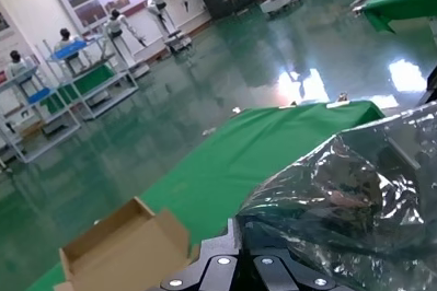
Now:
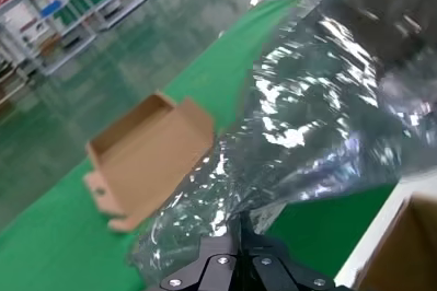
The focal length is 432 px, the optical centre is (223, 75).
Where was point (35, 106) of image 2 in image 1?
[10, 195]
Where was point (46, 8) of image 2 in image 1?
[34, 95]
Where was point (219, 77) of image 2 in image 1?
[198, 186]
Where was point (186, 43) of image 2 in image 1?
[170, 138]
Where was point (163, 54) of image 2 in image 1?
[147, 148]
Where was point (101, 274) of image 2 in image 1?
out of view
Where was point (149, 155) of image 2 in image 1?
[122, 267]
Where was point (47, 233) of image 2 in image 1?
out of view
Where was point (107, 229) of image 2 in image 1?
out of view
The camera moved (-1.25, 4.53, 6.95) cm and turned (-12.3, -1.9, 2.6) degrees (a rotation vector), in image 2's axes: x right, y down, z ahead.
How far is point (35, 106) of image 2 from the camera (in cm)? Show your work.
In image 1: (10, 195)
Lens distortion: small
With the camera's turn undone = (10, 195) rotated by (12.3, 1.9, -2.6) degrees = (38, 107)
Parallax in x = 38 - 35 = 3 px, too small to triangulate
Estimated depth ~ 556.7 cm
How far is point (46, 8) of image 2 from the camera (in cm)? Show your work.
In image 1: (34, 95)
Lens distortion: small
With the camera's turn undone = (34, 95) rotated by (12.3, 1.9, -2.6) degrees = (48, 10)
Parallax in x = 48 - 46 = 2 px, too small to triangulate
Estimated depth ~ 655.4 cm
